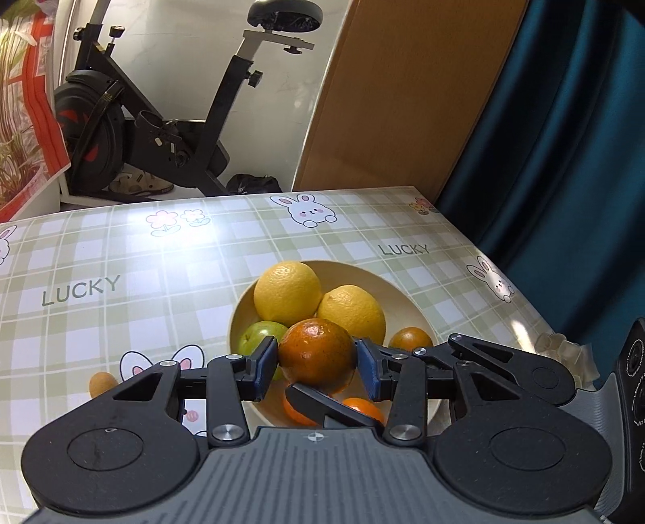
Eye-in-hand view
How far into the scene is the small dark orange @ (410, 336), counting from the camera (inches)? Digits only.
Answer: 9.7
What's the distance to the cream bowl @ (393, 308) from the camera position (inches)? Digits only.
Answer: 12.0
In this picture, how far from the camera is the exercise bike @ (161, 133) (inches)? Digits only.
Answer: 25.2
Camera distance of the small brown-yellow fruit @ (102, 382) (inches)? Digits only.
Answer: 6.5
